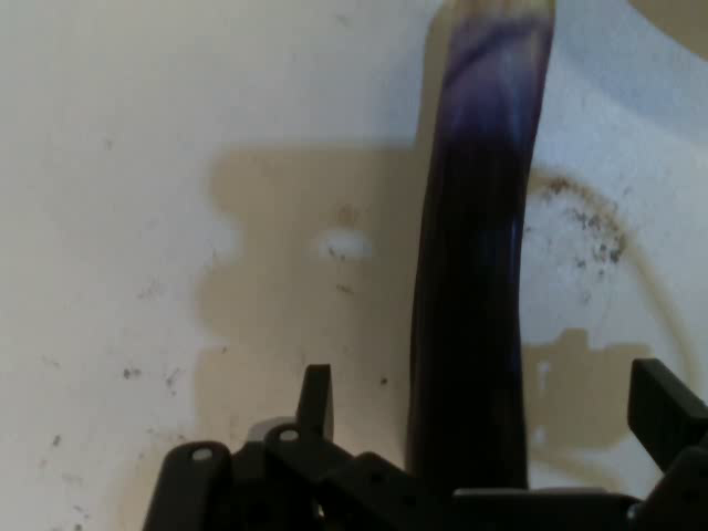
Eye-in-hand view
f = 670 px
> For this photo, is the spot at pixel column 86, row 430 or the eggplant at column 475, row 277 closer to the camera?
eggplant at column 475, row 277
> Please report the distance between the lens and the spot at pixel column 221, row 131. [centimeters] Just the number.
22.8
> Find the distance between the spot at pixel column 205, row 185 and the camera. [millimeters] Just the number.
231
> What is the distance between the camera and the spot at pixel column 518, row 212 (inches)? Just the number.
7.3
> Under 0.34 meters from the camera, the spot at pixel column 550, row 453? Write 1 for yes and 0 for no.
1
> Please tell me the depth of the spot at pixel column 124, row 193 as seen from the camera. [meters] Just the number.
0.234
